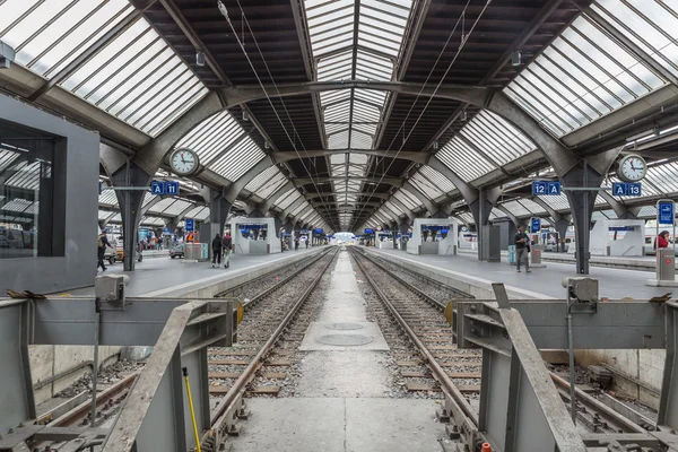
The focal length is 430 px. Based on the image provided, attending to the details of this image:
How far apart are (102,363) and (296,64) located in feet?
38.9

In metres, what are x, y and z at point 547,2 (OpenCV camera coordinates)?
(5.38, -5.76, 11.19)

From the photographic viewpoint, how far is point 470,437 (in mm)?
3957

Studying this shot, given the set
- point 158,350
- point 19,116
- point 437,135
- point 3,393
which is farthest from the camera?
point 437,135

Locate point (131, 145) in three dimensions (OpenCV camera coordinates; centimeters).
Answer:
(-846, -330, 1767)

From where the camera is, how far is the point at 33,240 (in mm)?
9172

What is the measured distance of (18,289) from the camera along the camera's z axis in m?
8.58

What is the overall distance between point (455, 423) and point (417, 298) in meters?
10.5

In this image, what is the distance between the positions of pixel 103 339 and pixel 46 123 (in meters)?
7.23

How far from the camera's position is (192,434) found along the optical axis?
375cm

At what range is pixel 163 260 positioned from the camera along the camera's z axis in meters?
29.7

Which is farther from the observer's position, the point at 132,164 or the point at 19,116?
the point at 132,164

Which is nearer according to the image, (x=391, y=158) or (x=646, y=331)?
(x=646, y=331)

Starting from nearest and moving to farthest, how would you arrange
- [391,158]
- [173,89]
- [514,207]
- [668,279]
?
[668,279]
[173,89]
[391,158]
[514,207]

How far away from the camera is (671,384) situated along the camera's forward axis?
13.5 feet

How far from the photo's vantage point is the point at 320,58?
52.3 feet

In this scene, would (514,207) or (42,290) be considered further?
(514,207)

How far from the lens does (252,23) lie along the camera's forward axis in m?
12.3

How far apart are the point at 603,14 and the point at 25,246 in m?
14.8

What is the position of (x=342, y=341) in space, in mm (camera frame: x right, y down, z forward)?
(77, 2258, 8445)

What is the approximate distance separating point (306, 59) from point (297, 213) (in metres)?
49.2

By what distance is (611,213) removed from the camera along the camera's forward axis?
4575cm

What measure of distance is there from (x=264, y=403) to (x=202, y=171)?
20943mm
